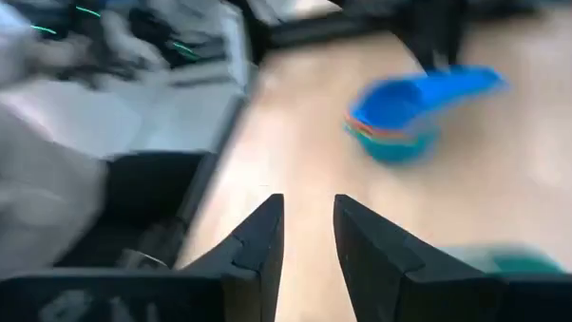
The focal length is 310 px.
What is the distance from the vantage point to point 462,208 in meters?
0.290

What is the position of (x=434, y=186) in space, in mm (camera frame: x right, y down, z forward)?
(151, 26, 313)

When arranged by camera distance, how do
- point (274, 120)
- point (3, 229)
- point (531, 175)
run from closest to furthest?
point (531, 175), point (274, 120), point (3, 229)

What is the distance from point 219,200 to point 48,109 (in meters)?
3.344

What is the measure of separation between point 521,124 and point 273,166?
28.3cm

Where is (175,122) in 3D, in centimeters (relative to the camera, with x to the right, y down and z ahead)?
(-73.3, -25.9, 200.8)

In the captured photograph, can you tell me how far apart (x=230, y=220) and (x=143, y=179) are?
14.70 inches

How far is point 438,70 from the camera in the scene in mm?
318

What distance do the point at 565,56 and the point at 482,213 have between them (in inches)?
7.92

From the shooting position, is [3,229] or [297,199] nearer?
[297,199]

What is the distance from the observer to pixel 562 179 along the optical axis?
0.267 metres

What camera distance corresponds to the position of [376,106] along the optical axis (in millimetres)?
328

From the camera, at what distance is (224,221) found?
409mm

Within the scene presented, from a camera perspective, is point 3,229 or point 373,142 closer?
point 373,142

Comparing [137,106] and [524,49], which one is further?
[137,106]

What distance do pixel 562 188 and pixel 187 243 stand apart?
0.414 m

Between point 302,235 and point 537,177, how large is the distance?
9.07 inches

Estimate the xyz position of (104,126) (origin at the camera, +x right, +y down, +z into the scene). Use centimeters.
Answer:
(-142.1, -26.9, 236.3)

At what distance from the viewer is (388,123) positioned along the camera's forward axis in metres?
0.310

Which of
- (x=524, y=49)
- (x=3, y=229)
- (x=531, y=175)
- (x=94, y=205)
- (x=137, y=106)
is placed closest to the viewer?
(x=531, y=175)

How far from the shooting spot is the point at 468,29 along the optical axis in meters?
0.399

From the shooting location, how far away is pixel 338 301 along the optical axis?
0.294 m

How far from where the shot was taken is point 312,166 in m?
0.394
